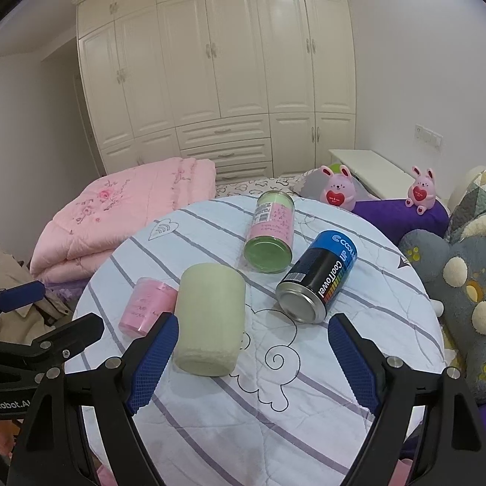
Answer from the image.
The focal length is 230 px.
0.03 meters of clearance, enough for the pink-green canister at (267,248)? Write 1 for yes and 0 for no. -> 0
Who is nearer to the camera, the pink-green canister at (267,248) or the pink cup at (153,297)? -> pink cup
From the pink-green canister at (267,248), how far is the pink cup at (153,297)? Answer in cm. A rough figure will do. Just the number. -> 16
